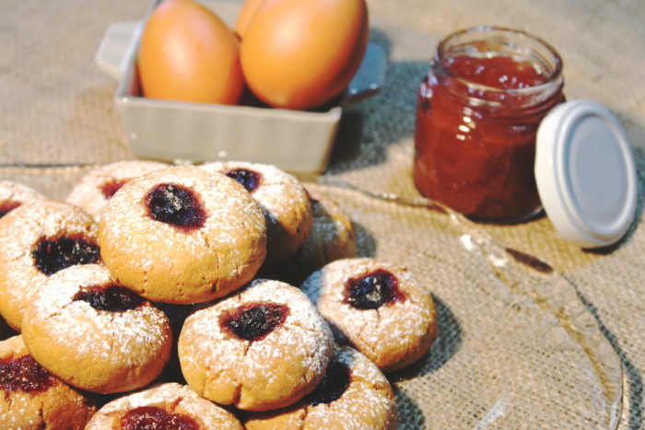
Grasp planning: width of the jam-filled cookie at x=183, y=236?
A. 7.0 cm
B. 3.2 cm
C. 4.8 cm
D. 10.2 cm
C. 4.8 cm
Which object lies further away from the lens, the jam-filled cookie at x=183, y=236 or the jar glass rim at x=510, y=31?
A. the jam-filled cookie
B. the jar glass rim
B. the jar glass rim
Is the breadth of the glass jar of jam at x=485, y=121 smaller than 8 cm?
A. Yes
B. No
A. Yes
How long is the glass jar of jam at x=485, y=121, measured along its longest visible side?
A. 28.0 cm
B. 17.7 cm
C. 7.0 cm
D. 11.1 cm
C. 7.0 cm
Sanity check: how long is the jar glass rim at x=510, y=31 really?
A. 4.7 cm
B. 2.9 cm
A. 4.7 cm
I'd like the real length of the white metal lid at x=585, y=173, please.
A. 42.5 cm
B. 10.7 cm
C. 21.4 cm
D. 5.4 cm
D. 5.4 cm
